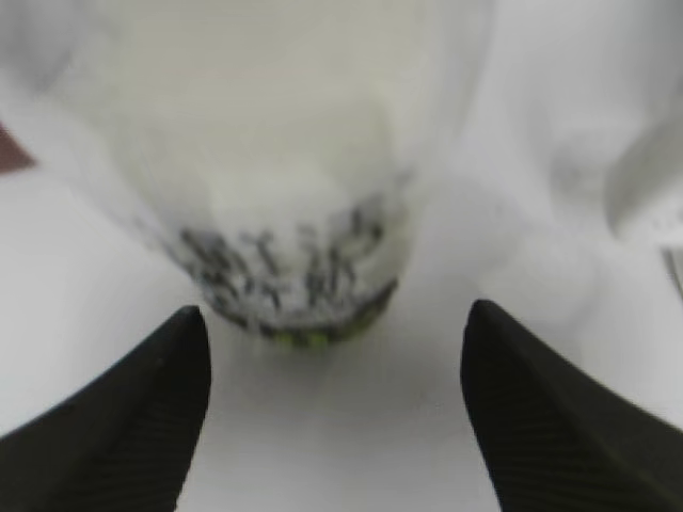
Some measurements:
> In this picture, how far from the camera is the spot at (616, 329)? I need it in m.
0.126
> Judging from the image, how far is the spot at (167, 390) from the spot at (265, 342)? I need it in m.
0.037
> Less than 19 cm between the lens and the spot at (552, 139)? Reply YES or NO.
YES
